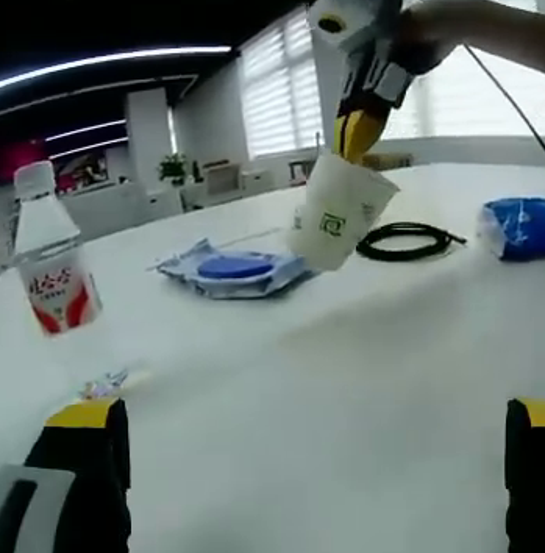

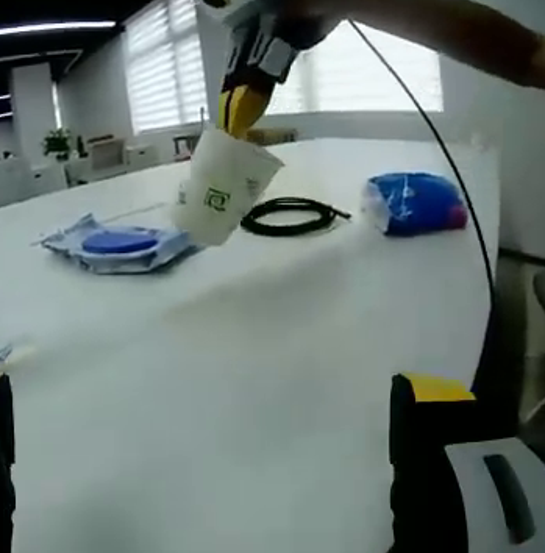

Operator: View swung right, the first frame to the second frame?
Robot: yes
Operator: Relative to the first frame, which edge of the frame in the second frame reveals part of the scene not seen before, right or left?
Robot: right
